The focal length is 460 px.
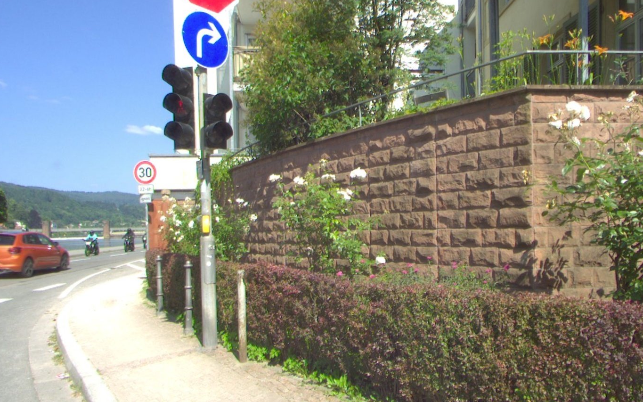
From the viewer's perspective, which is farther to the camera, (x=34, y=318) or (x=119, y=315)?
(x=34, y=318)

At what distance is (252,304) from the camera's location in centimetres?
472

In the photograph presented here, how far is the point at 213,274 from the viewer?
203 inches

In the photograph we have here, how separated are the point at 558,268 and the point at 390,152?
7.24 ft

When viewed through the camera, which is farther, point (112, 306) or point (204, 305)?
point (112, 306)

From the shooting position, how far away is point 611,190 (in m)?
3.21

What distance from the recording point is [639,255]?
2.80m

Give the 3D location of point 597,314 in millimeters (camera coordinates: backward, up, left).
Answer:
(-3995, -976, -2480)

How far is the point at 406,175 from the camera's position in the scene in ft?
16.9

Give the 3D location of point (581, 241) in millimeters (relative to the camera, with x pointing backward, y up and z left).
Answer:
(-4032, -342, -2334)

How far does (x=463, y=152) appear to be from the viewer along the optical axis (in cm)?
461

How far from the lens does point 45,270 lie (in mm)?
17509

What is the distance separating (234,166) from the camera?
10.1 meters

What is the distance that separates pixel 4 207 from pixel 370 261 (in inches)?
1162

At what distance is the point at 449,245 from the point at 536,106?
4.92 feet

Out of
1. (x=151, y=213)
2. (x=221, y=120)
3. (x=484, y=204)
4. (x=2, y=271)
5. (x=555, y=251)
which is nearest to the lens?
(x=555, y=251)

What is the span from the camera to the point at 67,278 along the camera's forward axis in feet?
48.4

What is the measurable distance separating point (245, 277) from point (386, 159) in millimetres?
2079

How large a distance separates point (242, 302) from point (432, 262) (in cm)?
201

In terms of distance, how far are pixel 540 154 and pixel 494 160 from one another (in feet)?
1.38

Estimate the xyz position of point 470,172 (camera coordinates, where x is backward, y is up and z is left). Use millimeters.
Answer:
(-4554, 273, -1477)

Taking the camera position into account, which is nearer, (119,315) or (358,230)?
(358,230)

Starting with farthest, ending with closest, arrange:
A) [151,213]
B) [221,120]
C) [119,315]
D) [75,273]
[75,273], [151,213], [119,315], [221,120]
